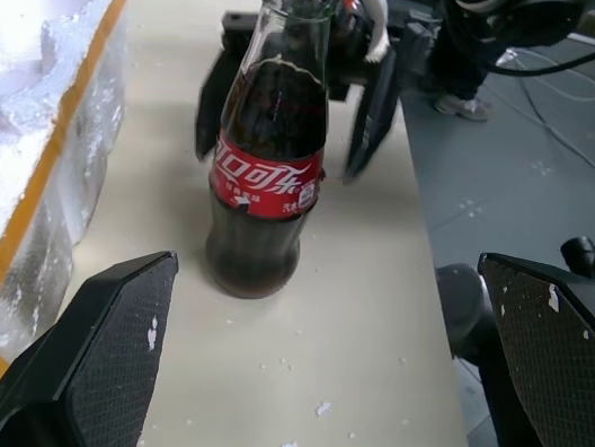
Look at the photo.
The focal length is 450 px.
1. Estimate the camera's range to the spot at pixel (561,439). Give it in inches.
2.9in.
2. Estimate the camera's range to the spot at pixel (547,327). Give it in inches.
3.1in.
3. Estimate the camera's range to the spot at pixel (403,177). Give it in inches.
13.9in.
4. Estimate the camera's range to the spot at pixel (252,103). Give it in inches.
7.0in.
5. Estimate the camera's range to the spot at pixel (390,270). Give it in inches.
11.5in.
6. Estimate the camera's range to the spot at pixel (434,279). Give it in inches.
11.6in.
